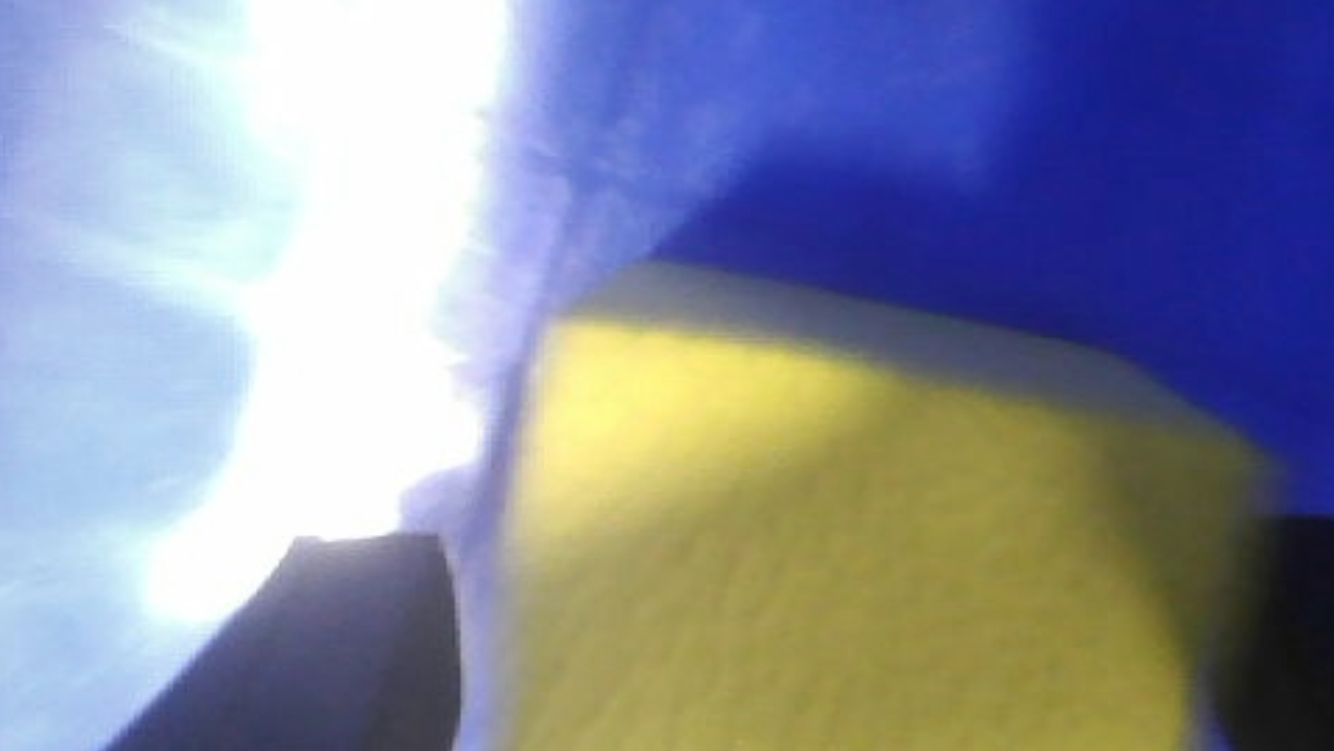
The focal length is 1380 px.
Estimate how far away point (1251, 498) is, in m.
0.099
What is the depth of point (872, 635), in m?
0.097
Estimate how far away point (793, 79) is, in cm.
13.7
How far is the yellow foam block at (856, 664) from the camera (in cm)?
9.8
